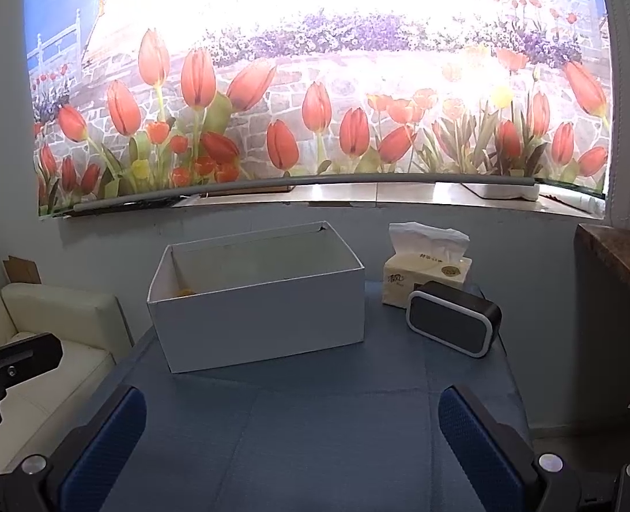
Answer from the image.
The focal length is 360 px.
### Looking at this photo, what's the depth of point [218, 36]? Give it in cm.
59.1 cm.

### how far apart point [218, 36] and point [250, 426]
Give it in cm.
The distance is about 68.4 cm.

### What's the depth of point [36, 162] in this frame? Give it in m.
Roughly 0.739 m.

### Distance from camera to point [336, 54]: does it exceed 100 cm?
no

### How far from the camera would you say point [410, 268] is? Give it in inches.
The camera is 21.4 in from point [410, 268].

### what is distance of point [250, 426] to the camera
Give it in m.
Around 0.367 m.

